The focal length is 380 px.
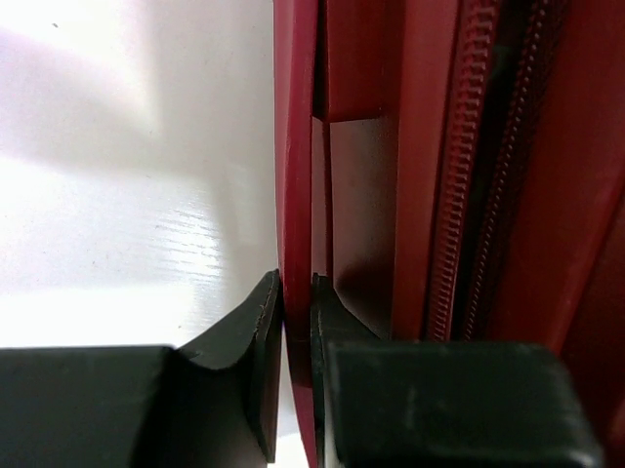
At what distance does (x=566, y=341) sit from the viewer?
0.076 metres

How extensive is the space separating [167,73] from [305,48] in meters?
0.091

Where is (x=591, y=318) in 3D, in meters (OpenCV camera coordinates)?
(0.052, 0.015, 0.071)

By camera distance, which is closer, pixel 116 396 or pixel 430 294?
pixel 116 396

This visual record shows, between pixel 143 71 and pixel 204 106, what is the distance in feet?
0.087

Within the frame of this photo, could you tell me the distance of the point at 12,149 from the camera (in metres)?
0.146

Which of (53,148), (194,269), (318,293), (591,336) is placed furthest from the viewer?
(194,269)

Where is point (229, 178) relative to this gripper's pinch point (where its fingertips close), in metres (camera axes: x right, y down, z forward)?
(-0.034, -0.046, 0.030)

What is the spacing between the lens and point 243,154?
0.176m

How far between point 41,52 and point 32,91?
0.048 ft

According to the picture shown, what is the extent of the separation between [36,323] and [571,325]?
0.696 feet

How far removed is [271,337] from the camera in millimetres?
101

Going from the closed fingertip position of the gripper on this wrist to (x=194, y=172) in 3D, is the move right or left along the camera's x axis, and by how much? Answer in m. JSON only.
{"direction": "left", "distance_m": 0.048}

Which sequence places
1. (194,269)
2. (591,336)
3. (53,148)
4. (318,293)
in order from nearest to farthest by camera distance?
(591,336) → (318,293) → (53,148) → (194,269)

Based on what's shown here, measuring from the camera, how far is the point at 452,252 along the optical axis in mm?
85

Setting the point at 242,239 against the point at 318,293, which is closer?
the point at 318,293

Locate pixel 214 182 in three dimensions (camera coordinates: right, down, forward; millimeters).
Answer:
(-47, -26, 177)

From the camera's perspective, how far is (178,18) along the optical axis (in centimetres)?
14.5

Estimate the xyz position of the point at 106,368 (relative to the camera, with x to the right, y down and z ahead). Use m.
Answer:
(-0.018, 0.011, 0.032)

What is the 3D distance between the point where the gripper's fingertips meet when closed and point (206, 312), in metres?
0.081

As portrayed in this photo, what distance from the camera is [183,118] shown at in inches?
6.33

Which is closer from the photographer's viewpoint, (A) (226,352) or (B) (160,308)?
(A) (226,352)

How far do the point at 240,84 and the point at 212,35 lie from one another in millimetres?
21

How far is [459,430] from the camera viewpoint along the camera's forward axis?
28 mm

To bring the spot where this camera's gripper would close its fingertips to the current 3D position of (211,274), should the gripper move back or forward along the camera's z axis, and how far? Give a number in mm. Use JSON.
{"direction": "forward", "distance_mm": 49}

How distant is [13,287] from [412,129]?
0.185m

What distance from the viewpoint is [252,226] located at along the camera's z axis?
0.194 metres
